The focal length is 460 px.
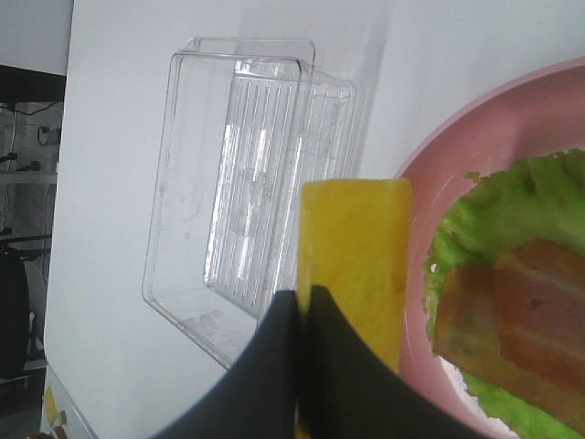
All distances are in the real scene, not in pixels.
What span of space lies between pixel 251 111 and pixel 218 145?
1.82 inches

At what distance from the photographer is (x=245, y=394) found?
0.07 m

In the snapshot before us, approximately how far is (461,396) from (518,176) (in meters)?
0.11

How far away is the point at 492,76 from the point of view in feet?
0.72

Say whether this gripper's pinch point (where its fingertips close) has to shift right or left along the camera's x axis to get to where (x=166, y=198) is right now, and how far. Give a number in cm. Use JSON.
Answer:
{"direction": "left", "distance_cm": 9.6}

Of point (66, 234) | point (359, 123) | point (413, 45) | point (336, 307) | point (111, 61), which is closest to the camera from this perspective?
point (336, 307)

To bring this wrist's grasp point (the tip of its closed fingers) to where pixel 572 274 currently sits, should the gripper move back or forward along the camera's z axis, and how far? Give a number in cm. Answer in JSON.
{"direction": "forward", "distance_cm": 4.5}

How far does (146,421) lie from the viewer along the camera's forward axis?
1.473 feet

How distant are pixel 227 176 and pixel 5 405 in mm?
2653

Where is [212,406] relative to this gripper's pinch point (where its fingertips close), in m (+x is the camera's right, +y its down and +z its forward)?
(-0.012, -0.001, -0.051)

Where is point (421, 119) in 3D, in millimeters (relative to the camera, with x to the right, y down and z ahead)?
(69, -44, 244)

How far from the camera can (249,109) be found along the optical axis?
34.0 centimetres

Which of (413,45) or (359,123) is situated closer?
(413,45)

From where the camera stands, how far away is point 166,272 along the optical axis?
1.196ft

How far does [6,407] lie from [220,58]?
2.74 metres

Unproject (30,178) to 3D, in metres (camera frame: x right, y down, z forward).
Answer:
(-1.298, -0.116, 2.288)

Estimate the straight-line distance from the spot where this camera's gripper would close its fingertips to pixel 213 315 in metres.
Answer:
0.23

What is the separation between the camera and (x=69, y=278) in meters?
0.59

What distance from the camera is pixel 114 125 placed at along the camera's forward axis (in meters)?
0.50

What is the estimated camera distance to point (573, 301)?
165mm

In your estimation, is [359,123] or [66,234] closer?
[359,123]

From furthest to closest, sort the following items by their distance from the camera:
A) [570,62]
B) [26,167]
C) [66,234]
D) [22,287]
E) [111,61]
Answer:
[26,167] → [22,287] → [66,234] → [111,61] → [570,62]

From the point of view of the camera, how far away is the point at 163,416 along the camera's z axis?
42.7 centimetres

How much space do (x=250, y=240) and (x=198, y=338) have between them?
78 mm

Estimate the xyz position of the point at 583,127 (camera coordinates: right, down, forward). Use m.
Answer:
(0.116, -0.030, 0.183)

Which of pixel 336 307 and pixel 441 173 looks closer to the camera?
pixel 336 307

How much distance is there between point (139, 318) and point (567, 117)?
409mm
